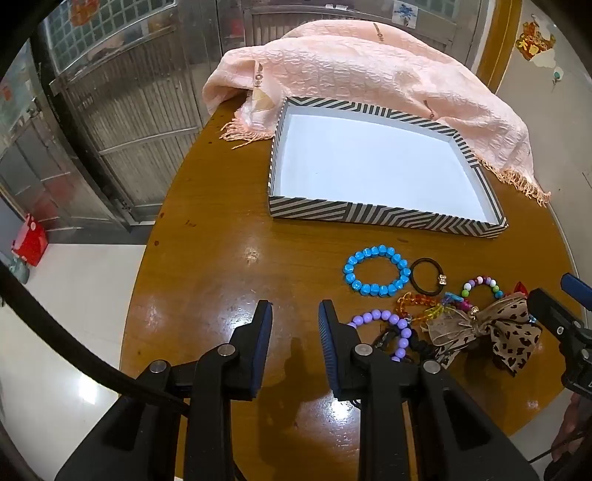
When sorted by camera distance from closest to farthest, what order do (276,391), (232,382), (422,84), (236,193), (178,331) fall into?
(232,382) < (276,391) < (178,331) < (236,193) < (422,84)

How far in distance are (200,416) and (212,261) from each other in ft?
0.618

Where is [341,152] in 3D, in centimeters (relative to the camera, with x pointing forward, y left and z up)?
(29.8, -6.3, 13.5)

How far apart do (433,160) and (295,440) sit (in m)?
0.422

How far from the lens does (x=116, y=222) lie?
1096 mm

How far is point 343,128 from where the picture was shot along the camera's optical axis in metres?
0.328

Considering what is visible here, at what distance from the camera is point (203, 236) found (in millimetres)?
235

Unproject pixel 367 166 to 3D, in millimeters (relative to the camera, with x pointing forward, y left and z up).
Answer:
(288, -97, 112)

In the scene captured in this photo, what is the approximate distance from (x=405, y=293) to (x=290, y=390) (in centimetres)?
14.3

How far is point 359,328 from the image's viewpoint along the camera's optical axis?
19.3 centimetres

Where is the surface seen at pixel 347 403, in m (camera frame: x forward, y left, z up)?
(0.160, -0.044, -0.134)

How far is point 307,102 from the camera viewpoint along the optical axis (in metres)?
0.320

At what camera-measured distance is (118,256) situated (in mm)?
1097

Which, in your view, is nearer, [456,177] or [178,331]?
[178,331]

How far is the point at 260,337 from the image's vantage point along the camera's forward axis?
0.092 meters

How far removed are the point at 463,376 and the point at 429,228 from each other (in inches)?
6.97

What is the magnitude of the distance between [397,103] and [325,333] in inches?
17.04

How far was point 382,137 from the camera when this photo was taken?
0.324m

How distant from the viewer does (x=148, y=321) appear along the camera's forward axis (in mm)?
188

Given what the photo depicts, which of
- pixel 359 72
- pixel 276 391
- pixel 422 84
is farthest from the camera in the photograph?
pixel 422 84

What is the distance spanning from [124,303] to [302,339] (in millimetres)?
1255

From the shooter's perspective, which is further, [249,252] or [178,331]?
[249,252]

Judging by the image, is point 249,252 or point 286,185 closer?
point 249,252
